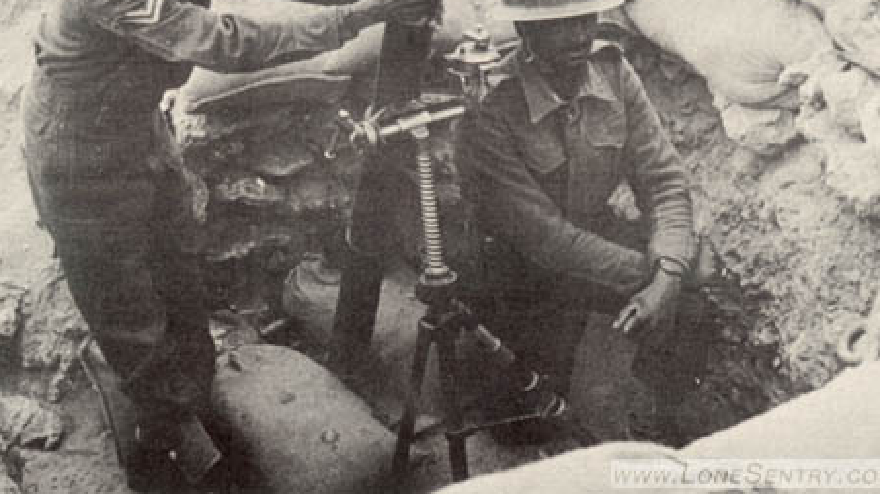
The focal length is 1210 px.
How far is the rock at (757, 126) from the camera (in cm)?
446.9
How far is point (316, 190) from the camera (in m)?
4.914
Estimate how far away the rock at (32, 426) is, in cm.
443.4
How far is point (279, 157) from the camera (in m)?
4.809
